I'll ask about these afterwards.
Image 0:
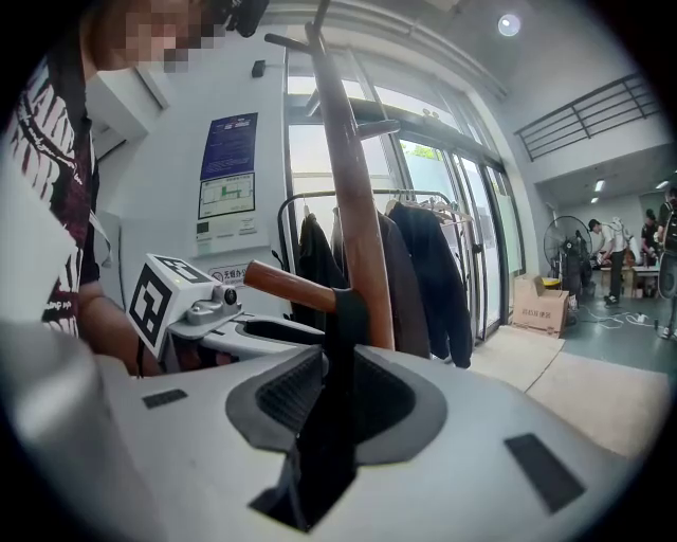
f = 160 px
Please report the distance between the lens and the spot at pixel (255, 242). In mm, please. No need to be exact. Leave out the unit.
674

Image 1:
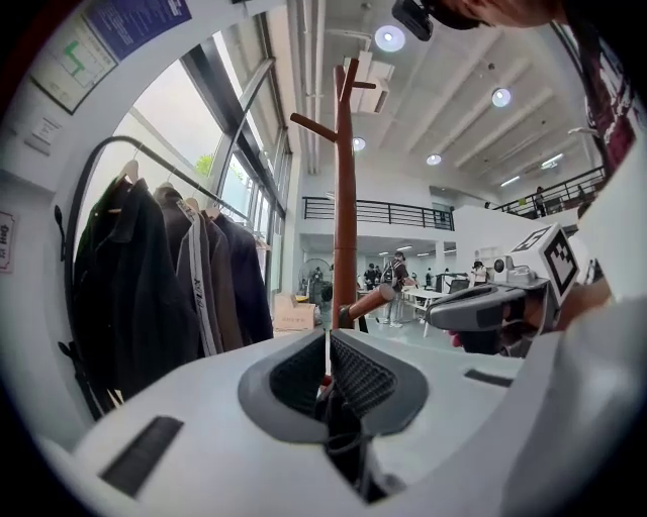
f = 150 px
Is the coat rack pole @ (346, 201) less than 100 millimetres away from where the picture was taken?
no

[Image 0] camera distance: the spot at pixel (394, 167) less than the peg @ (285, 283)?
no

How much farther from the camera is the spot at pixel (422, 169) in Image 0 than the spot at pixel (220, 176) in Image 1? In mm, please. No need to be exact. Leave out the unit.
292

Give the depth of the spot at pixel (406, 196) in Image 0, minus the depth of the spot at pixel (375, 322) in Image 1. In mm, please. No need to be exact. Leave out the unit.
-2507

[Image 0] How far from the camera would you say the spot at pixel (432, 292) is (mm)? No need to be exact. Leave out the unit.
556

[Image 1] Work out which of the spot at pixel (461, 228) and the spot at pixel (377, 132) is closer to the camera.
spot at pixel (377, 132)

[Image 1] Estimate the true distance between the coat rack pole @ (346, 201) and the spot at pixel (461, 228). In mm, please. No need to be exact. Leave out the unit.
6994

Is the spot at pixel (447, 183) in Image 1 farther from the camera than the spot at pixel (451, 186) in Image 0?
yes

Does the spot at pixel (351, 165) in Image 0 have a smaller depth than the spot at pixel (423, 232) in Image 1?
yes

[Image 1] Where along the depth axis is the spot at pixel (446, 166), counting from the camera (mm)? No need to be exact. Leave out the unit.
5033

